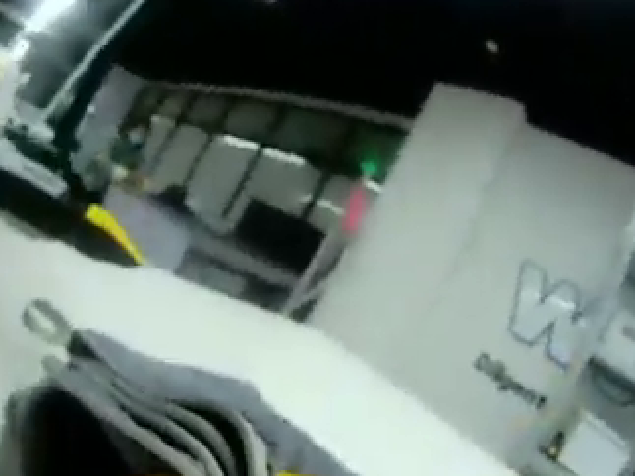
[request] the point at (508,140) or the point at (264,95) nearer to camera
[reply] The point at (508,140).
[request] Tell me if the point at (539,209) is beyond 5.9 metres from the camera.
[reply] Nope.
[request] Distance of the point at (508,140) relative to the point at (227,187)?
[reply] 2.95 metres.
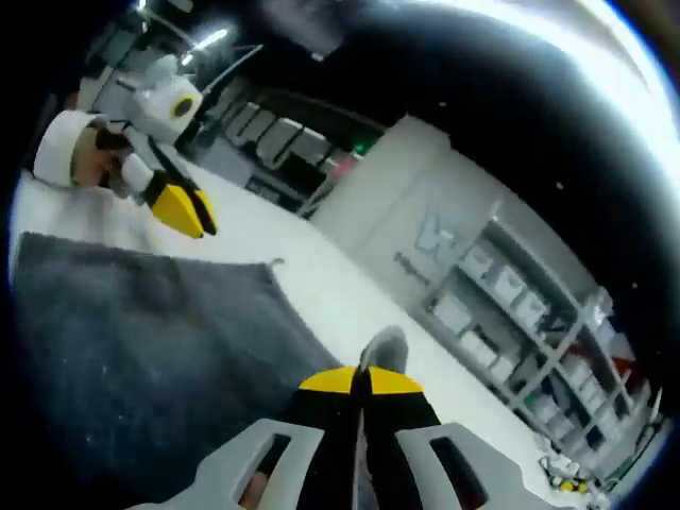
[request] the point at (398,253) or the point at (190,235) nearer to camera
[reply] The point at (190,235).
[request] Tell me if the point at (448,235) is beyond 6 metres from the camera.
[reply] Nope.
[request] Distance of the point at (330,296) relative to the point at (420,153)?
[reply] 2.60 metres.
